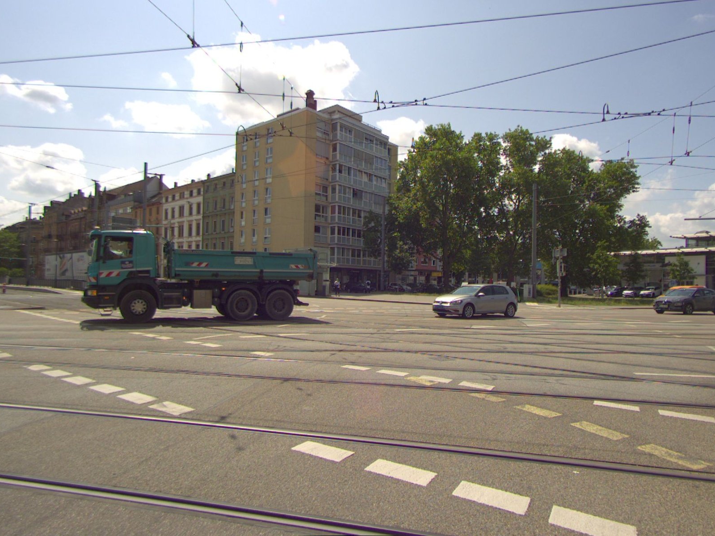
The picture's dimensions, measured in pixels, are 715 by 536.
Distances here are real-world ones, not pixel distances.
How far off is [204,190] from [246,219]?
13.2 m

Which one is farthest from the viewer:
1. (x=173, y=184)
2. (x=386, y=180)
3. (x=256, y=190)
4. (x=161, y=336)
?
(x=173, y=184)

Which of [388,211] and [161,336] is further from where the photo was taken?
[388,211]

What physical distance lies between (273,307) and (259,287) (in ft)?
2.76

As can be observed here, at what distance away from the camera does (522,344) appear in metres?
9.97

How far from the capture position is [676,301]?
85.1ft

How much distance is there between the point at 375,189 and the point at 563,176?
26000mm

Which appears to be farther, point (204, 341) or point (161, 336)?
point (161, 336)

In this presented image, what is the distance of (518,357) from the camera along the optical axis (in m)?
8.24

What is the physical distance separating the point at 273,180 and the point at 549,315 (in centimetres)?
4775

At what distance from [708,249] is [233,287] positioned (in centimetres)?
7878

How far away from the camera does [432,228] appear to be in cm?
5173

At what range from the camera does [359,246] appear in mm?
62970

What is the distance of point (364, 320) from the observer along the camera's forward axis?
1497 cm

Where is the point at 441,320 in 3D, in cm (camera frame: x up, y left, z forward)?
(-177, -291, 1530)

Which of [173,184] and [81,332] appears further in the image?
[173,184]

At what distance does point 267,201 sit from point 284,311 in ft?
154

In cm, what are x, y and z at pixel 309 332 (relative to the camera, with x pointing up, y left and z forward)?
(-158, 123, 1125)

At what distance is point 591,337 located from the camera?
1136 cm

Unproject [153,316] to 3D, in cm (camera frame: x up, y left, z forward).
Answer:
(-150, 654, 1401)

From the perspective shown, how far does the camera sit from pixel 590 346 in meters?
9.96

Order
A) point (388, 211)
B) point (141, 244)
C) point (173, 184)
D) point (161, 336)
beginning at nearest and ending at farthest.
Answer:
point (161, 336)
point (141, 244)
point (388, 211)
point (173, 184)

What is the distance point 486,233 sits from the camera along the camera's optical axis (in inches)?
2368
